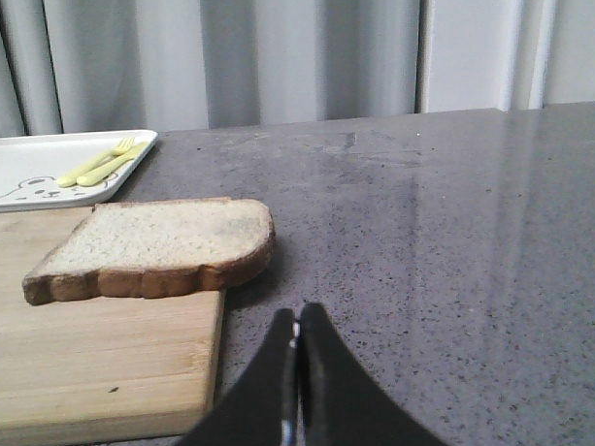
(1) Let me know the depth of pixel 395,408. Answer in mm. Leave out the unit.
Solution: 72
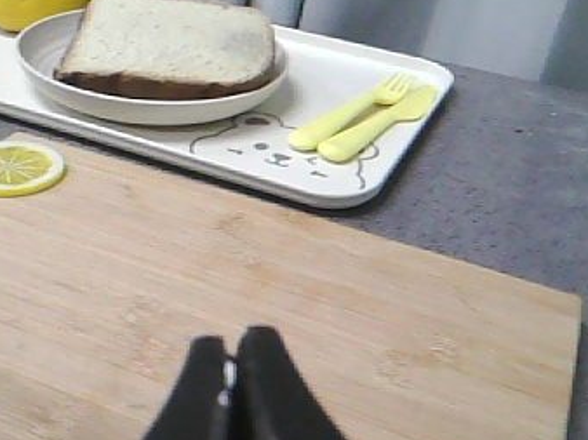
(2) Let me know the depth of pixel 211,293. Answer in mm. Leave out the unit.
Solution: 385
